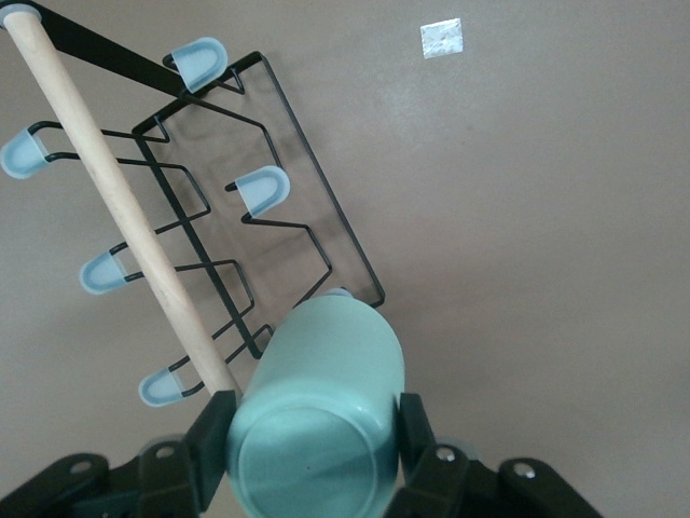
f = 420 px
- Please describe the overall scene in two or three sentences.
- A black wire rack with light blue tips and a pale wooden rod stands on a plain, greyish surface. A mint-coloured cup is positioned between the black jaws of a gripper at the bottom of the view. A small, shiny, silvery square lies on the surface near the top right.
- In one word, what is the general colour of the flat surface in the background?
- Grey
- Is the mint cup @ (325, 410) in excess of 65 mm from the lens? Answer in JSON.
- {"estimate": true}
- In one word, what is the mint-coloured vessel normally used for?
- Drinking
